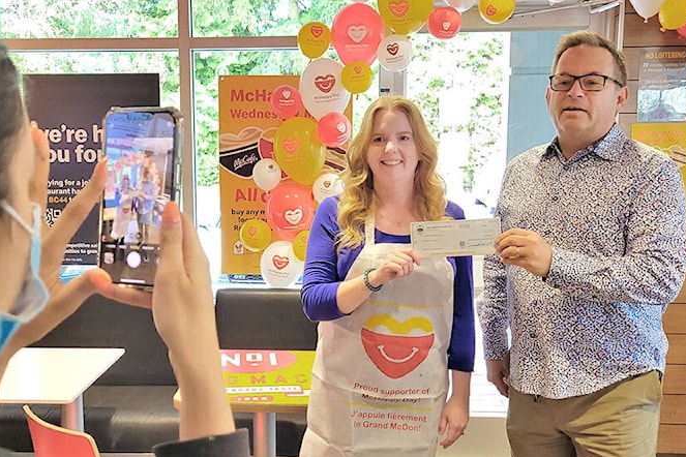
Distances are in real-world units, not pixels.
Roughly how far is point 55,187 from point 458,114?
2245 mm

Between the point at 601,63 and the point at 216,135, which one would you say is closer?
the point at 601,63

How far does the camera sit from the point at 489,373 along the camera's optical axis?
233 cm

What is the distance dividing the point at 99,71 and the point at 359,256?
8.01 ft

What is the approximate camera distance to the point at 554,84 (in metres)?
2.14

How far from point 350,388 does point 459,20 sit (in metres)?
1.84

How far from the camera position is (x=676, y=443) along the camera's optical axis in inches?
136

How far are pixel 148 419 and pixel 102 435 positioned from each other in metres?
0.22

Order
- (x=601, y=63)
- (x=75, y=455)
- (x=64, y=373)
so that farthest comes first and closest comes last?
(x=64, y=373) → (x=601, y=63) → (x=75, y=455)

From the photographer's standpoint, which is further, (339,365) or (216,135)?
(216,135)

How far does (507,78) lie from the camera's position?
3562 mm

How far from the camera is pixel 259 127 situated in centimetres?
358

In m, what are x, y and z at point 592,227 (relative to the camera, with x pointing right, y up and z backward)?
(0.72, 0.00, -2.02)

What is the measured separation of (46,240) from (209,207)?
3.16m

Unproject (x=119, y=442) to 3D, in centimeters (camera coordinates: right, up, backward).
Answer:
(-105, -101, -316)

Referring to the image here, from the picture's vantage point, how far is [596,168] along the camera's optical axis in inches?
81.4

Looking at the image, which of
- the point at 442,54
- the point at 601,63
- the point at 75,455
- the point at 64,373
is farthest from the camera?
the point at 442,54

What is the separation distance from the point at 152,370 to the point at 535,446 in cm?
223

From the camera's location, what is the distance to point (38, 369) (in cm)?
263

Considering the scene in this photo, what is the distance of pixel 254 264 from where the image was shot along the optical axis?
373 centimetres

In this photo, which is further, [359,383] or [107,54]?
[107,54]

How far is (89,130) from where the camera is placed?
3787 mm

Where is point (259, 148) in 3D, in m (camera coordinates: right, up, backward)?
(-0.44, 0.42, -3.58)
